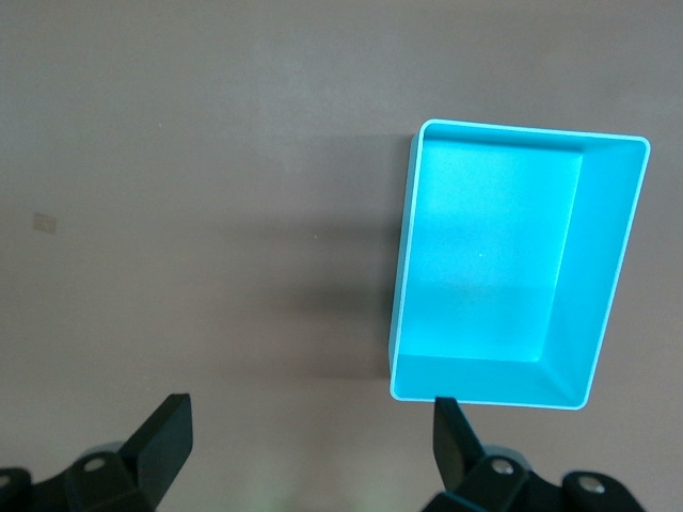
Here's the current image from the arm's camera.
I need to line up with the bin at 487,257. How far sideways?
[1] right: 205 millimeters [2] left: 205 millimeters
[1] right: 205 millimeters
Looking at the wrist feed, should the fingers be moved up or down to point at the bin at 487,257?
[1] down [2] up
[2] up
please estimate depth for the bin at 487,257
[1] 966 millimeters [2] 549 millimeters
[2] 549 millimeters
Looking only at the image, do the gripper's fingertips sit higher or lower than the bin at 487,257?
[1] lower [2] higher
[1] lower
